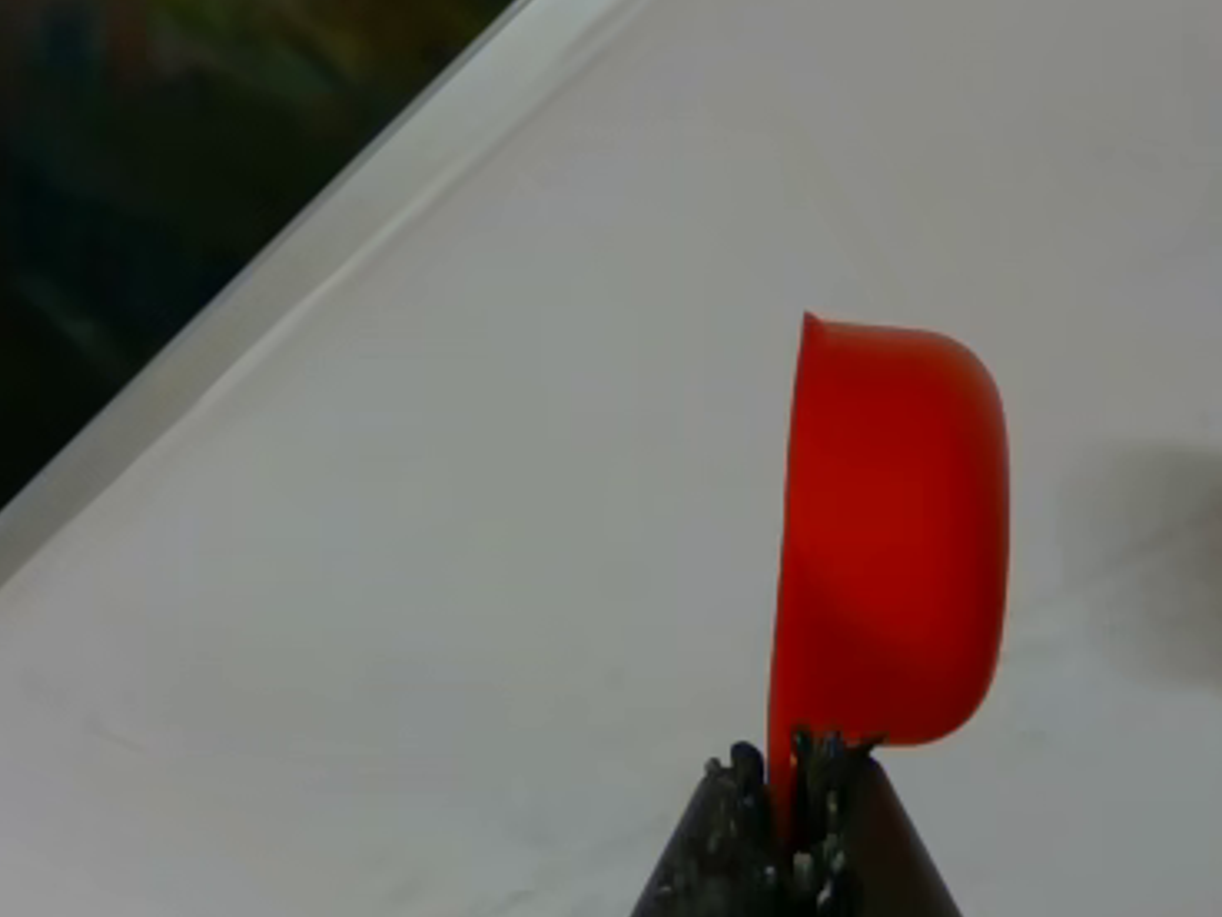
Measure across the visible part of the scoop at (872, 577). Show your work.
Physical size ≈ 2.3 cm
Opposite edges: (782, 571), (1003, 588)
Size in pixels = √((1003 − 782)² + (588 − 571)²) = 222 px
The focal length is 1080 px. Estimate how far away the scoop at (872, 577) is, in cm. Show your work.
Distance = focal length × physical size ÷ size in pixels = 1080 × 2.3 ÷ 222 = 11.2 cm
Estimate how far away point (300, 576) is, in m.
0.372
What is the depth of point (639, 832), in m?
0.399
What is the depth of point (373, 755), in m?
0.406
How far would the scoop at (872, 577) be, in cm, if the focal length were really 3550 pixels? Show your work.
Distance = focal length × physical size ÷ size in pixels = 3550 × 2.3 ÷ 222 = 36.8 cm
